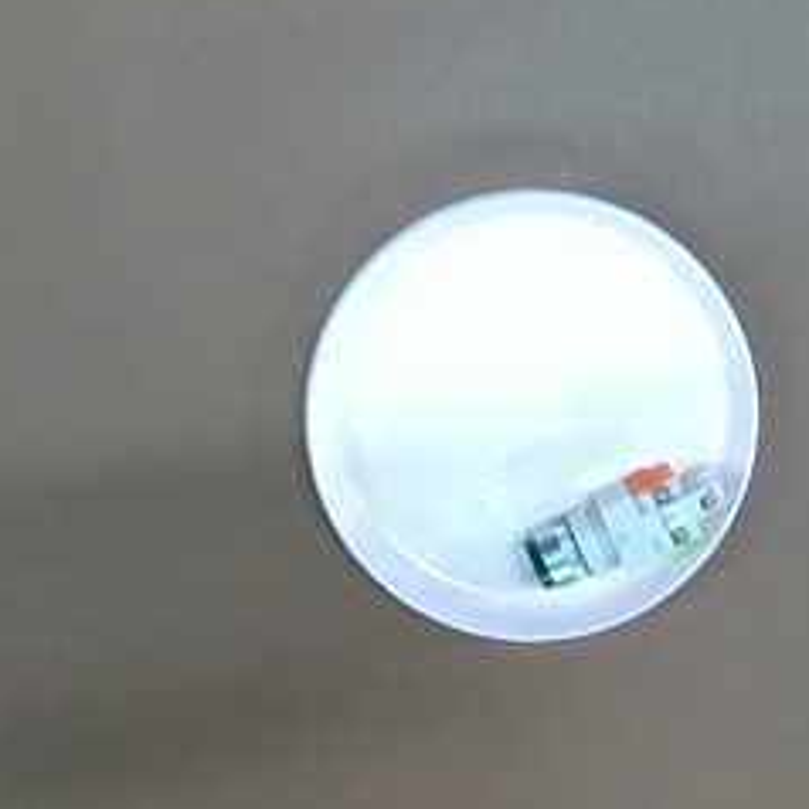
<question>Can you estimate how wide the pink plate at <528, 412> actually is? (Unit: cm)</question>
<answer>18.5 centimetres</answer>
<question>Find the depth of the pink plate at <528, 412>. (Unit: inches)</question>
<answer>21.7 inches</answer>
